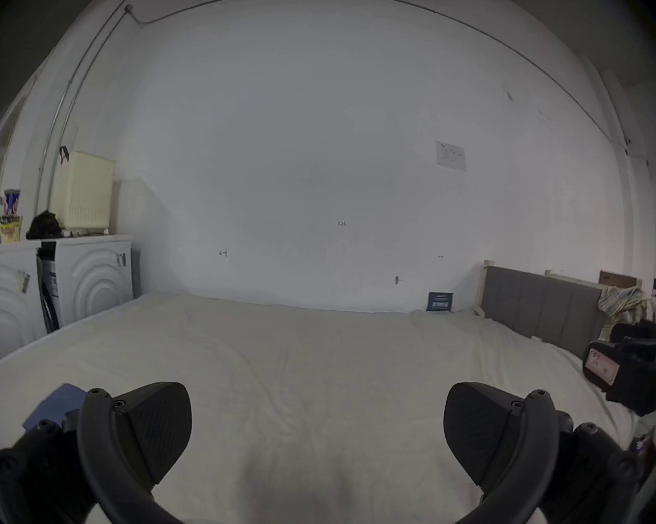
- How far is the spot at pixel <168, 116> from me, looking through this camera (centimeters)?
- 107.8 centimeters.
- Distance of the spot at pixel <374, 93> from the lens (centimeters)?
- 114.7 centimeters.
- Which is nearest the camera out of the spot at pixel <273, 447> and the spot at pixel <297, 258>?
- The spot at pixel <273, 447>.
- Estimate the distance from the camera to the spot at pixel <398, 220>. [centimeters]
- 122.1 centimeters.
